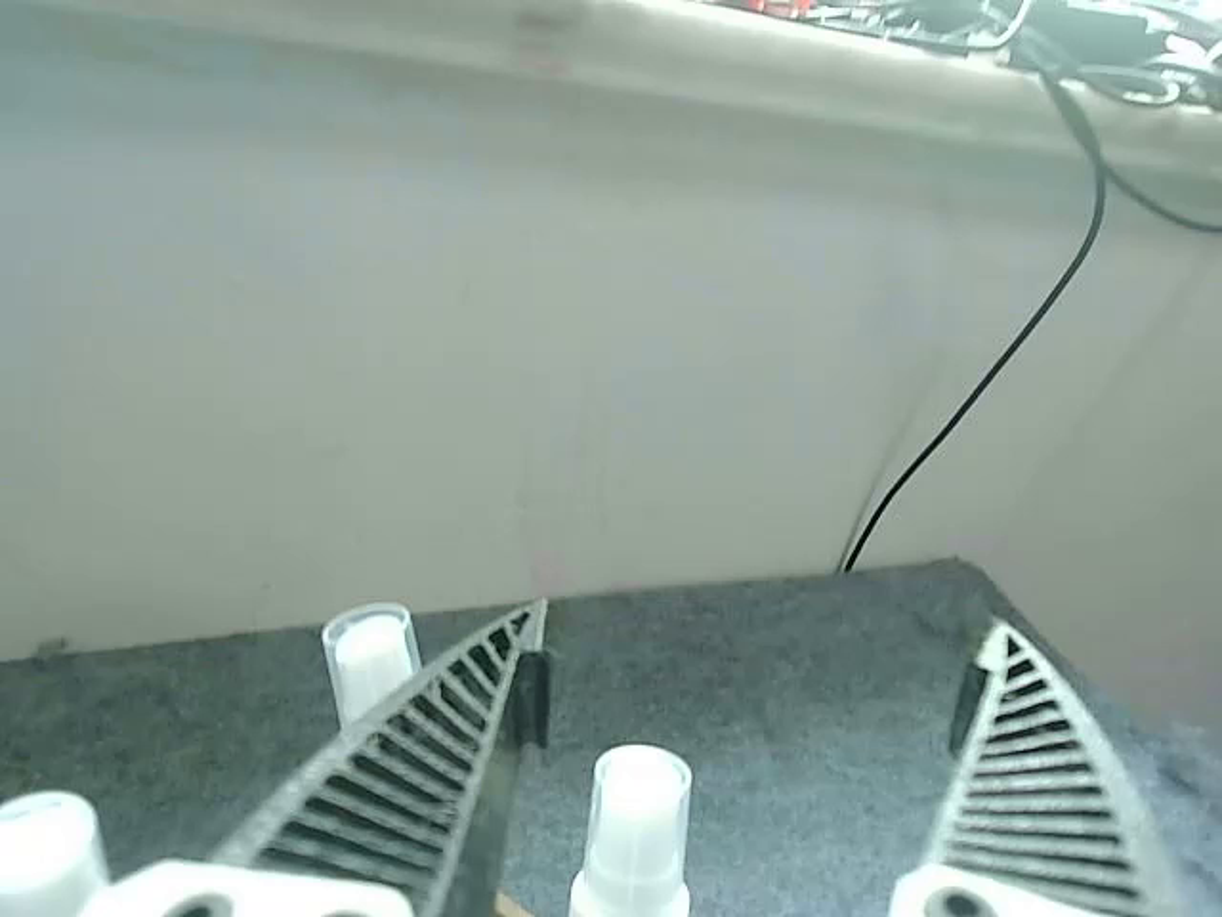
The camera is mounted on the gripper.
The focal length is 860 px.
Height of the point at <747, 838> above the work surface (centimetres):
0.0
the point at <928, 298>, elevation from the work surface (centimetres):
16.4
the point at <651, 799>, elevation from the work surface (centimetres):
15.0
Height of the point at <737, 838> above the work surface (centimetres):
0.0
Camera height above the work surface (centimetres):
27.2
